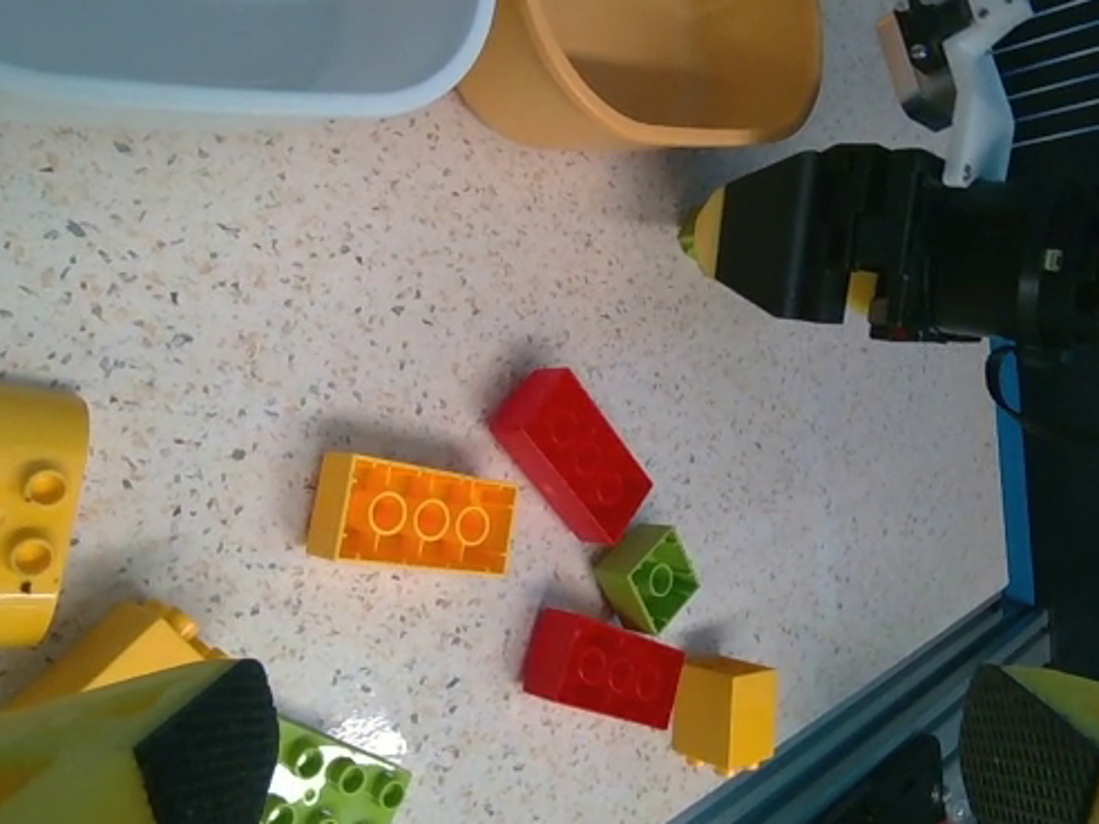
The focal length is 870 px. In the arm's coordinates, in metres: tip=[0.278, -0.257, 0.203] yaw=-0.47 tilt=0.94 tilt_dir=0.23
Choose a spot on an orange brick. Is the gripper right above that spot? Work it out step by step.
Orange brick: pixel (412, 512)
Where the gripper would land: (96, 560)
Gap right in the picture ≈ 0.082 m
Gap up in the picture ≈ 0.010 m
Picture right, in the arm's axes = (cos(yaw), sin(yaw)) = (cos(-0.47), sin(-0.47)) = (0.892, -0.453)
Picture up, in the arm's axes = (-sin(yaw), cos(yaw)) = (0.453, 0.892)
Move = gap right * picture right + gap up * picture up = 0.082 * (0.892, -0.453) + 0.010 * (0.453, 0.892) = (0.078, -0.028) m
Target = tip + move = (0.278, -0.257) + (0.078, -0.028) = (0.356, -0.285) m
Length of the move = sqrt(0.078^2 + (-0.028)^2) = 0.083 m
Lined up (within 0.02 m)? 0.083 >= 0.02, so no
